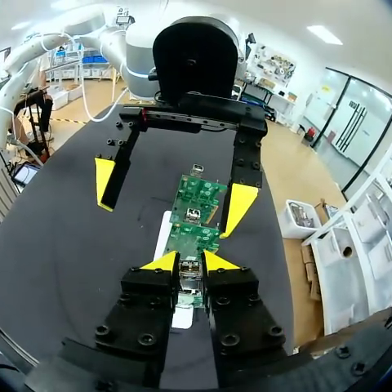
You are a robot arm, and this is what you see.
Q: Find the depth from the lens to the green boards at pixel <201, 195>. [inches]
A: Its depth is about 10 in.
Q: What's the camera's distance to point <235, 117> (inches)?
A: I'd say 5 in.
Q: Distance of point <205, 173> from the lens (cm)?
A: I'd estimate 48 cm.
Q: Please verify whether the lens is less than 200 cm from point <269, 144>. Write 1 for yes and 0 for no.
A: 0
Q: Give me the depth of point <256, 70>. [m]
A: It's 2.93 m away.
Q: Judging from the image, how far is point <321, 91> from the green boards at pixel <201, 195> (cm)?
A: 492 cm
